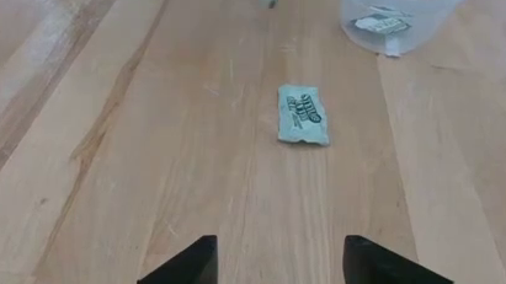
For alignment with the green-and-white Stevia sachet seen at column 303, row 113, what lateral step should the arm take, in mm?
right by 33
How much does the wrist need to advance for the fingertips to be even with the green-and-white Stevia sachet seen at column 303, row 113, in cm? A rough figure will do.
18
